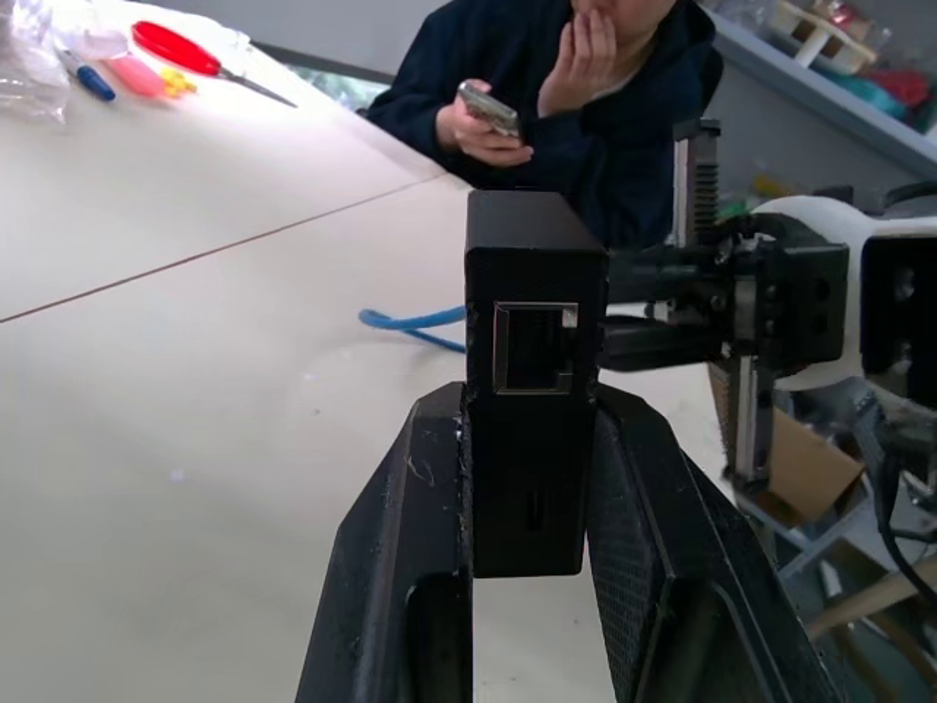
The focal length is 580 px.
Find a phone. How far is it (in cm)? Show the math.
Position in the image: (483, 106)
Edges: (459, 91), (518, 129)
Span in pixels = sqrt((518 - 459)^2 + (129 - 91)^2) = 70 px
Real span: about 7.6 cm
Distance from the camera = focal length * real span / span in pixels = 580 * 7.6 / 70 = 63.0 cm
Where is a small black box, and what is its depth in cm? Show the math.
Position in the image: (535, 262)
Edges: (468, 383), (597, 386)
Span in pixels = sqrt((597 - 468)^2 + (386 - 383)^2) = 129 px
Real span: about 1.9 cm
Distance from the camera = focal length * real span / span in pixels = 580 * 1.9 / 129 = 8.5 cm
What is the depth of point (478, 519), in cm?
9.3
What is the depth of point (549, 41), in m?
0.788
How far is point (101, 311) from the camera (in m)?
0.264
